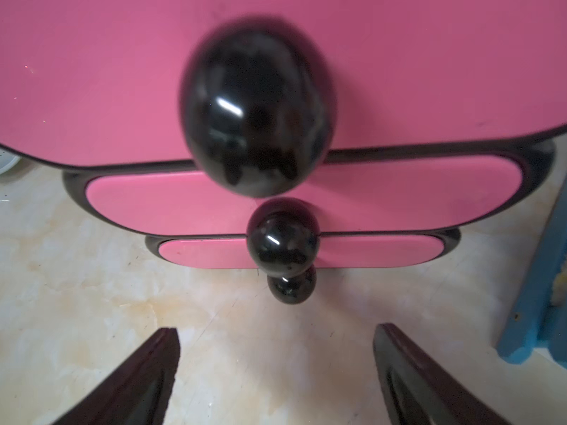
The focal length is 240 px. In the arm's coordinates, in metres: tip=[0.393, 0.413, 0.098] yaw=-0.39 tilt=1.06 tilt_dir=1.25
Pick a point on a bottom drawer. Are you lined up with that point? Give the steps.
Bottom drawer: pixel (357, 250)
Spot straight below the gripper: (288, 359)
Offset right in the picture: about 0.044 m
Offset up in the picture: about 0.047 m
Picture right, in the arm's axes = (cos(yaw), sin(yaw)) = (cos(-0.39), sin(-0.39)) = (0.925, -0.380)
Picture up, in the arm's axes = (-sin(yaw), cos(yaw)) = (0.380, 0.925)
Move = offset right * picture right + offset up * picture up = 0.044 * (0.925, -0.380) + 0.047 * (0.380, 0.925) = (0.059, 0.027) m
Target = tip + move = (0.393, 0.413) + (0.059, 0.027) = (0.452, 0.440) m
Length of the move = sqrt(0.059^2 + 0.027^2) = 0.065 m
Lined up (within 0.02 m)? 0.065 >= 0.02, so no
